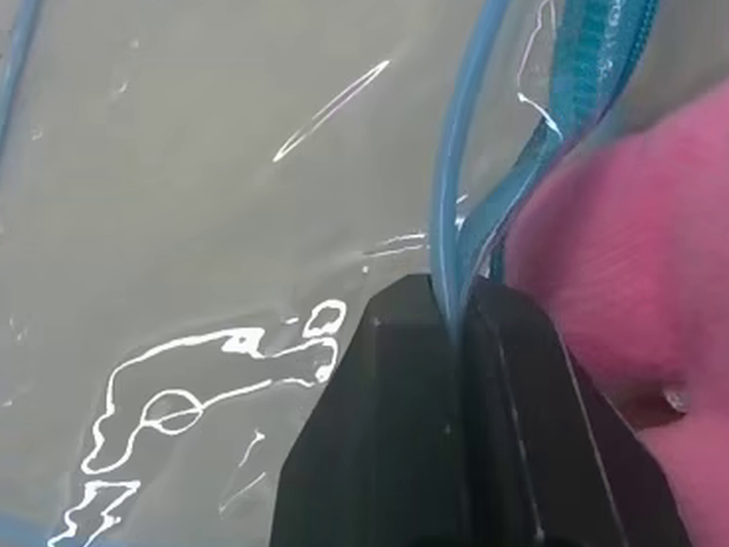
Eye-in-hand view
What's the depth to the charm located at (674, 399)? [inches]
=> 3.8 in
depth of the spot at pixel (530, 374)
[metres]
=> 0.071 m
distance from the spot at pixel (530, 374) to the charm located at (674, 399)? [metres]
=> 0.037 m
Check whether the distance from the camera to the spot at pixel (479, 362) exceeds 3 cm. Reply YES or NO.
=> YES
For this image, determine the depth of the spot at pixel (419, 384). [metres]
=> 0.068 m
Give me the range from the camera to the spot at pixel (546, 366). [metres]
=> 0.072 m
